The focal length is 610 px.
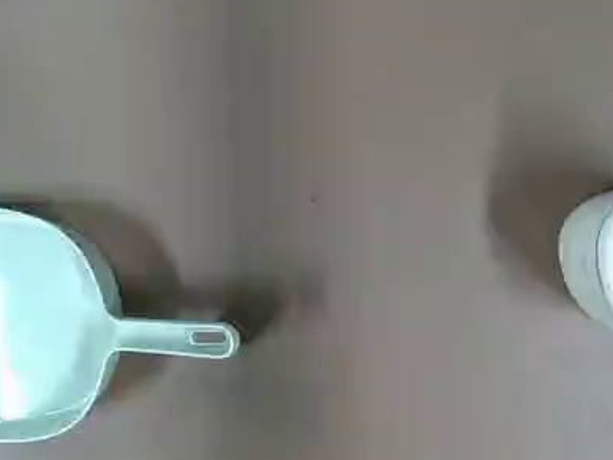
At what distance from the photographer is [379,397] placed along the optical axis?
61.2 centimetres

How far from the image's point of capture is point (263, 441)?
2.051 ft

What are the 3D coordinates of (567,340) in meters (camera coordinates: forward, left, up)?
(0.591, -0.266, -0.112)

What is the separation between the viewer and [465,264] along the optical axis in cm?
59.9

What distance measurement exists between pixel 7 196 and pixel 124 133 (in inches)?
5.22

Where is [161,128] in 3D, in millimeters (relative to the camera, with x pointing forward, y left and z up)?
(623, 138, 97)

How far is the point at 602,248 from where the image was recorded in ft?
1.529

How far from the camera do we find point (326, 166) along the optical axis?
60.9 centimetres

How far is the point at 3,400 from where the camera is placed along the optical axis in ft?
2.129

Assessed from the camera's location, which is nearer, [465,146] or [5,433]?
[465,146]

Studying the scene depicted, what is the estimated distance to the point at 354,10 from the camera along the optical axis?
1.973 ft

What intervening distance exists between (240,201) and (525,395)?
34.9 centimetres

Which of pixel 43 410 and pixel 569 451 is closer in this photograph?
pixel 569 451

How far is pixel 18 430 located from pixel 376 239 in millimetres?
408

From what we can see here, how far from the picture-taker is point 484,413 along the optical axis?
0.602 metres

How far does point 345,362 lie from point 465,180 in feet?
0.717
